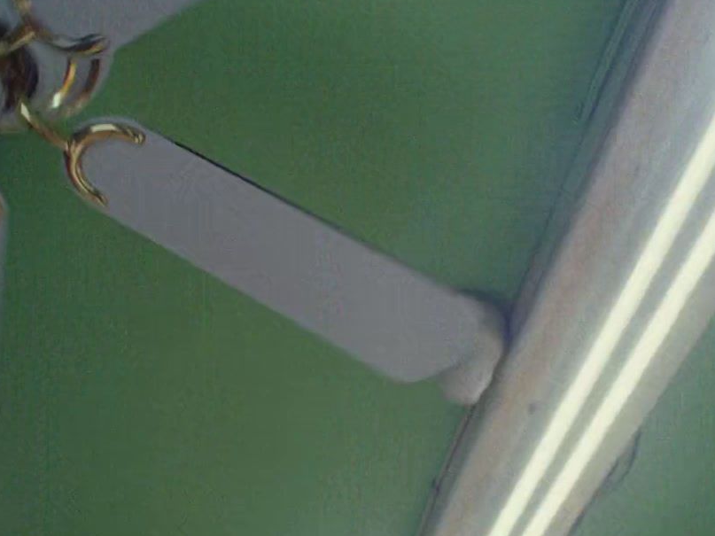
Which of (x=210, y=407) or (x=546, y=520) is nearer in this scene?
(x=546, y=520)

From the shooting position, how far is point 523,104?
1328mm

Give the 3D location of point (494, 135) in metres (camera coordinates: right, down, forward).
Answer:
(0.18, -0.17, 1.36)

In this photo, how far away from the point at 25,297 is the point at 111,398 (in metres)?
0.25

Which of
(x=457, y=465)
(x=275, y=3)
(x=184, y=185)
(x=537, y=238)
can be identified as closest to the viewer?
(x=184, y=185)

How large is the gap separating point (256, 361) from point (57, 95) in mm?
715

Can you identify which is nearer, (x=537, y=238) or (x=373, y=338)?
(x=373, y=338)

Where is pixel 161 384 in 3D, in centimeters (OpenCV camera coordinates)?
(-33, 19, 173)

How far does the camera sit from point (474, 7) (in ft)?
4.04

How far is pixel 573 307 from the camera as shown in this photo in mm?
1207

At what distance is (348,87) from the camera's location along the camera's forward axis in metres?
1.32

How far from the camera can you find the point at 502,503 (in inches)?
56.3

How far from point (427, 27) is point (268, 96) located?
0.76 ft

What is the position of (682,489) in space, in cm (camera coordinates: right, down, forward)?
(56, 38, 179)

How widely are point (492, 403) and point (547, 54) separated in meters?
0.51

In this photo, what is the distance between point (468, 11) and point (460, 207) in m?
0.31

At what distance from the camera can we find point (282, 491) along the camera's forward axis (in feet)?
6.25

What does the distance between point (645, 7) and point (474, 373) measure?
485 millimetres

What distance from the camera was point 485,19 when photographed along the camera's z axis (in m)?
1.24

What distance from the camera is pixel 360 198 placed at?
1.45 meters

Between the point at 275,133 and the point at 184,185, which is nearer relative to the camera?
the point at 184,185

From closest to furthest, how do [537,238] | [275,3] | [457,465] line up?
[275,3] < [537,238] < [457,465]

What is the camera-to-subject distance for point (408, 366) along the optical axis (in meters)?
1.15
